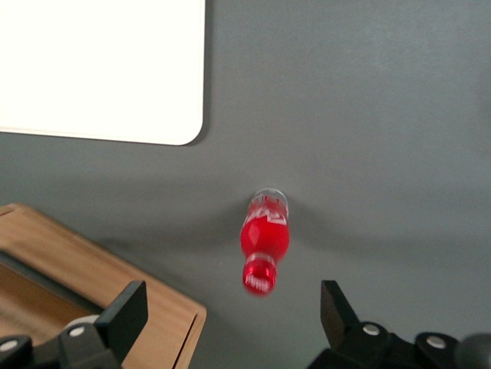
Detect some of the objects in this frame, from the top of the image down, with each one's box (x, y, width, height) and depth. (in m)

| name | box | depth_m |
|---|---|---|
| white board | [0, 0, 205, 145] | 0.377 |
| red plastic bottle | [240, 188, 49, 108] | 0.290 |
| wooden box | [0, 204, 206, 165] | 0.381 |

